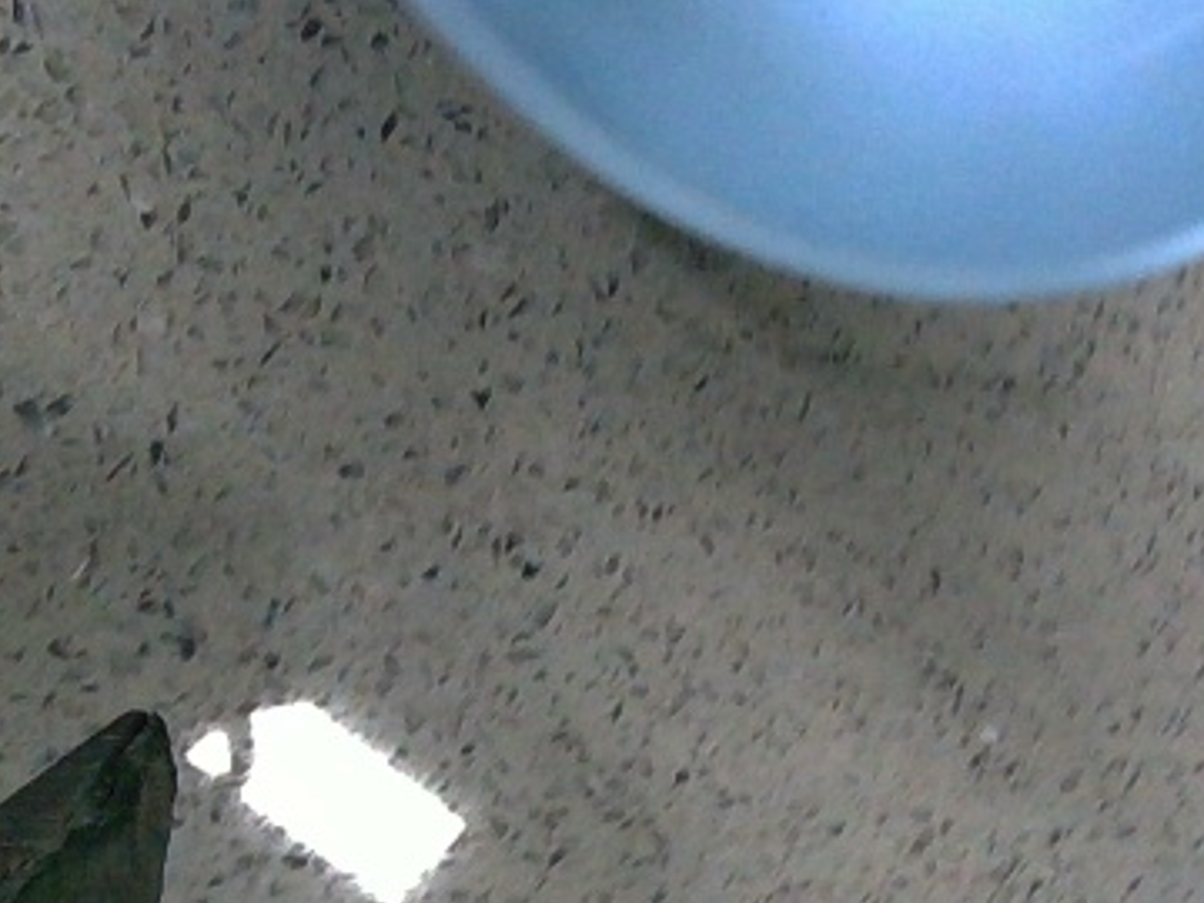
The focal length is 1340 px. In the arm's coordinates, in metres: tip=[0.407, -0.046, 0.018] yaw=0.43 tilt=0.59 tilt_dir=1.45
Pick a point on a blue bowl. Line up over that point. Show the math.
Blue bowl: at (944, 1)
Spot straight below the gripper: (477, 653)
Offset right in the picture ≈ 0.053 m
Offset up in the picture ≈ 0.082 m
Picture right, in the arm's axes = (cos(yaw), sin(yaw)) = (cos(0.43), sin(0.43)) = (0.909, 0.417)
Picture up, in the arm's axes = (-sin(yaw), cos(yaw)) = (-0.417, 0.909)
Move = offset right × picture right + offset up × picture up = 0.053 × (0.909, 0.417) + 0.082 × (-0.417, 0.909) = (0.014, 0.097) m
Target = tip + move = (0.407, -0.046) + (0.014, 0.097) = (0.421, 0.051) m
Distance to move = √(0.014² + 0.097²) = 0.098 m
Lined up before the move (within 0.02 m)? 0.098 ≥ 0.02, so no
